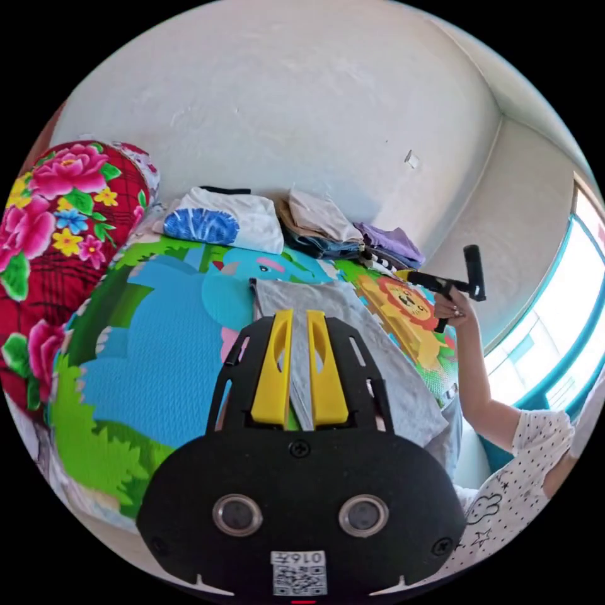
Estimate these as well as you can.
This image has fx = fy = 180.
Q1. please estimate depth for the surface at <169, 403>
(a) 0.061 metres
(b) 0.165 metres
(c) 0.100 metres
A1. (b)

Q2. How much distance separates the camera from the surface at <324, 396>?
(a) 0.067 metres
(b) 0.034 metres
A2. (a)

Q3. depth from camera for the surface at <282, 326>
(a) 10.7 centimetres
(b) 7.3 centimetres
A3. (a)

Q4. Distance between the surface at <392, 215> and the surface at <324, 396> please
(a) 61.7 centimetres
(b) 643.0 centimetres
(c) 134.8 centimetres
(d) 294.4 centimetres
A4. (c)

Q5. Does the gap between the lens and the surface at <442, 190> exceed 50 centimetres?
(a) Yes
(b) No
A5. (a)

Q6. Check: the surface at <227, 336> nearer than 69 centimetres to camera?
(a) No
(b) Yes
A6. (b)

